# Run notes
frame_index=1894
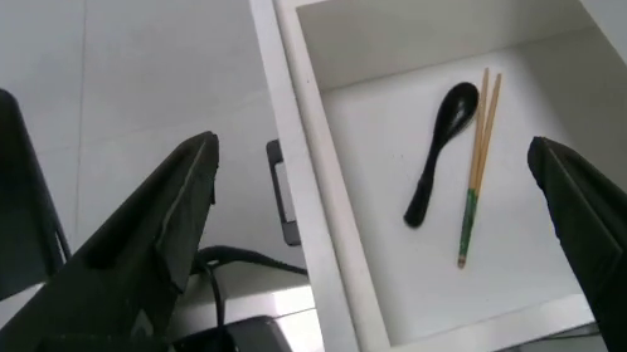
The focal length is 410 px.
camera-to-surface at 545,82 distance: 18.2 inches
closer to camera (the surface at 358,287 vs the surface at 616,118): The surface at 358,287
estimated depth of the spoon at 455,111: 17.5 inches
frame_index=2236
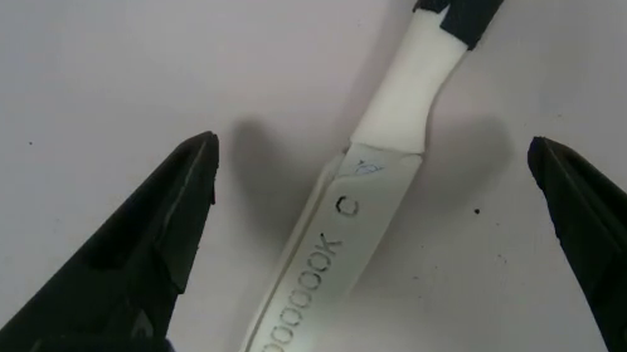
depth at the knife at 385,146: 6.1 inches
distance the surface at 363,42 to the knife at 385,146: 1.6 inches
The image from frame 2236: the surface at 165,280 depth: 3.6 inches
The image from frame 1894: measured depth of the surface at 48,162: 40.0 inches
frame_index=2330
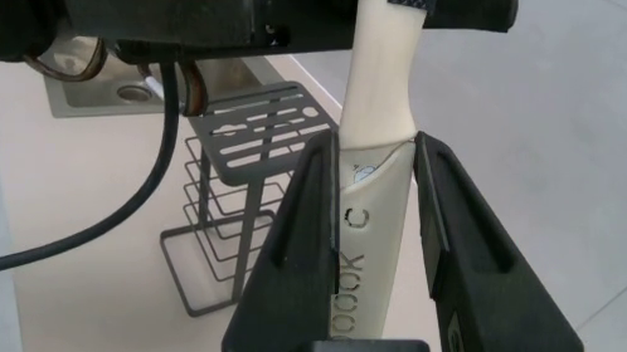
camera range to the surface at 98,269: 19.3 inches
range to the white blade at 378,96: 4.4 inches
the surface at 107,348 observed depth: 16.9 inches
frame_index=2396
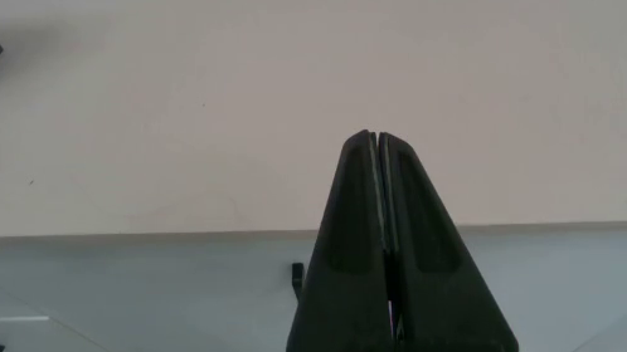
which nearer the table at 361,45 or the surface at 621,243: The surface at 621,243
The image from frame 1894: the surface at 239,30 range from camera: 42.2 inches
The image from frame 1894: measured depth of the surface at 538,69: 18.5 inches
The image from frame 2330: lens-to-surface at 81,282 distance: 18.6 inches
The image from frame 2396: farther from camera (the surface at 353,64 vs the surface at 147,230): The surface at 353,64
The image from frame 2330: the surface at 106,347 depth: 16.9 inches
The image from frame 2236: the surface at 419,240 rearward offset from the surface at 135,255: 3.1 inches
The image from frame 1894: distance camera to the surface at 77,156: 39.5 inches
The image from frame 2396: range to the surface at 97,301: 20.8 inches
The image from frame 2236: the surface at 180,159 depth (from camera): 4.3 inches
